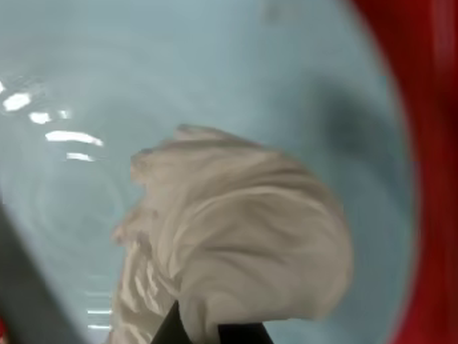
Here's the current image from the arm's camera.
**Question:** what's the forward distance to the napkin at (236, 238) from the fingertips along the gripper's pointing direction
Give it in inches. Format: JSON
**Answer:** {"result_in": 0.5}

